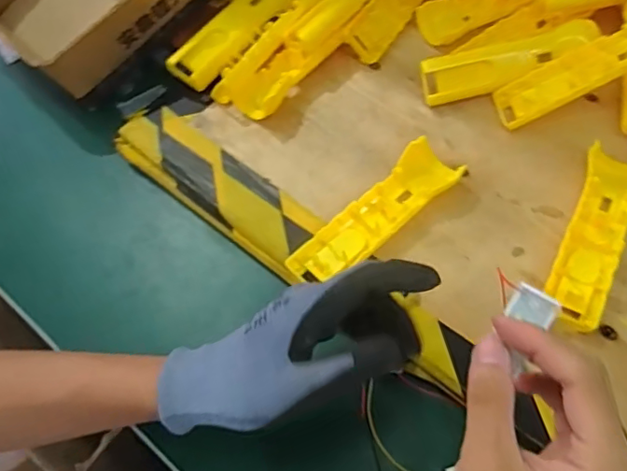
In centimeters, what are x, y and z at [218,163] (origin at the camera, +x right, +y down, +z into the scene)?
(-8.5, -6.6, 52.4)

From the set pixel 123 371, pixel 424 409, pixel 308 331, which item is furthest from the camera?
pixel 424 409

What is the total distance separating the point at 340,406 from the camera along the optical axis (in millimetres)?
410

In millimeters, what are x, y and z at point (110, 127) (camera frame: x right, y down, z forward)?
(-198, -106, 578)

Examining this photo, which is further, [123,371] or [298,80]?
[298,80]

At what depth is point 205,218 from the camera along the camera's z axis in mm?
506

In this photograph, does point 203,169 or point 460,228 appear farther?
point 203,169

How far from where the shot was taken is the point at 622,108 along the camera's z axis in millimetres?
482

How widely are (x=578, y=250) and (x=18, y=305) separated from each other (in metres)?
0.459

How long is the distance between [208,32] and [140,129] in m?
0.117

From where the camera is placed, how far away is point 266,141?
53.2 cm

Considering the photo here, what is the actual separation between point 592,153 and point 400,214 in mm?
168

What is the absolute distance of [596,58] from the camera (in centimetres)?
47.1

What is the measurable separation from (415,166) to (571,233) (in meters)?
0.137

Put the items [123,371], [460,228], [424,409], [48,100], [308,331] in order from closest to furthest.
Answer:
[308,331] → [123,371] → [424,409] → [460,228] → [48,100]

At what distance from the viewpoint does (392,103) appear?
0.530m

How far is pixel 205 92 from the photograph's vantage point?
55.8 centimetres

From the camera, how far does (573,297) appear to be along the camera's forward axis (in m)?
0.390

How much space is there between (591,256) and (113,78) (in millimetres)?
484

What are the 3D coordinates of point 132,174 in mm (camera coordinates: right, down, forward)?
(-169, -58, 550)

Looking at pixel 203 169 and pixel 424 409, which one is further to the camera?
pixel 203 169

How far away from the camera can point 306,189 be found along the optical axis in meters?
0.502

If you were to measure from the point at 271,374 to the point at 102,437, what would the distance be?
387mm
